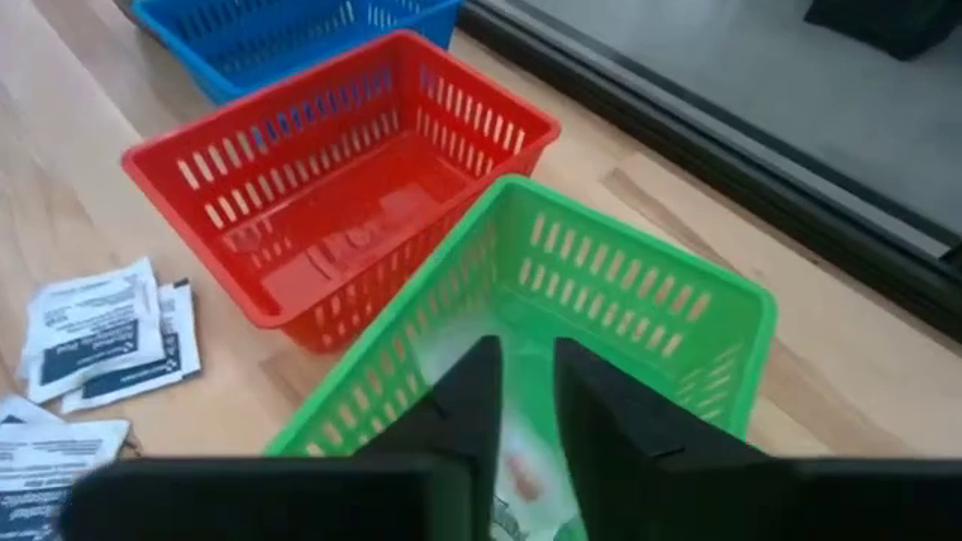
1. Left or right: which lateral move takes the gripper toward the white packet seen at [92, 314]? Answer in JSON.
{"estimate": "left"}
2. Does pushing the gripper 21 centimetres ahead make its fingertips undershoot the green basket seen at [543, 271]? Answer in JSON.
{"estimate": false}
3. fingertips short of the white packet after moving the gripper 20 centimetres forward? Answer in JSON.
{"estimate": false}
4. Relative to the line the gripper points along, is the green basket seen at [543, 271] at most 1 centimetre off? Answer in JSON.
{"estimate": false}
